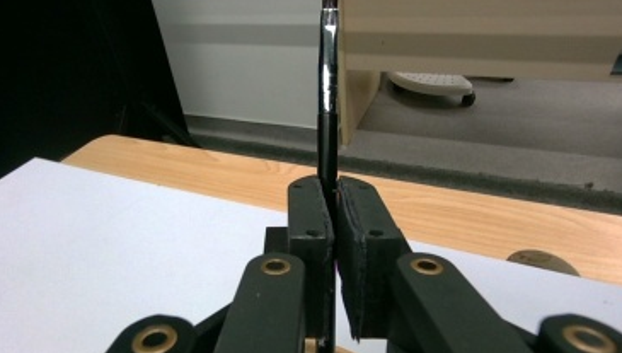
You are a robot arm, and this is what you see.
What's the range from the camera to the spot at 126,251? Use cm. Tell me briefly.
From where the picture was taken, the spot at 126,251 is about 30.3 cm away.
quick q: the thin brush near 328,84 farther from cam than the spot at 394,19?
No.
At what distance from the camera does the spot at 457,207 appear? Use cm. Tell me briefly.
The spot at 457,207 lies at roughly 34.0 cm from the camera.
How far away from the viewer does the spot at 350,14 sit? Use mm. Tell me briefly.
The depth of the spot at 350,14 is 1255 mm.
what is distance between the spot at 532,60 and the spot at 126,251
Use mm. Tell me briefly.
Taking depth into account, the spot at 532,60 and the spot at 126,251 are 1246 mm apart.
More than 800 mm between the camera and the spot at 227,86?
Yes.
